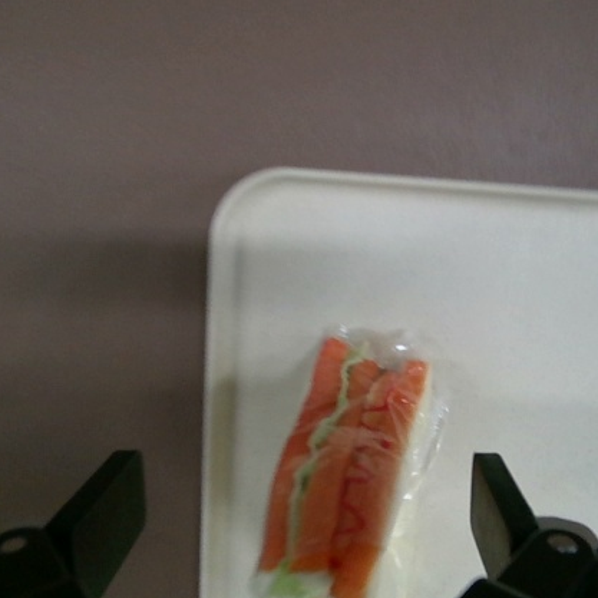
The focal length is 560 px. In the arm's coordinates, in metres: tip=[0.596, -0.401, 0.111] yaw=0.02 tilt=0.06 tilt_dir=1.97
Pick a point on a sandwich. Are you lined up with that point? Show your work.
Sandwich: at (350, 491)
Where the gripper would land: (329, 379)
Offset right in the picture ≈ 0.011 m
Offset up in the picture ≈ -0.024 m
Picture right, in the arm's axes = (cos(yaw), sin(yaw)) = (cos(0.02), sin(0.02)) = (1.000, 0.020)
Picture up, in the arm's axes = (-sin(yaw), cos(yaw)) = (-0.020, 1.000)
Move = offset right * picture right + offset up * picture up = 0.011 * (1.000, 0.020) + (-0.024) * (-0.020, 1.000) = (0.011, -0.024) m
Target = tip + move = (0.596, -0.401) + (0.011, -0.024) = (0.607, -0.425) m
Length of the move = sqrt(0.011^2 + (-0.024)^2) = 0.026 m
Lined up (within 0.02 m)? 0.026 >= 0.02, so no
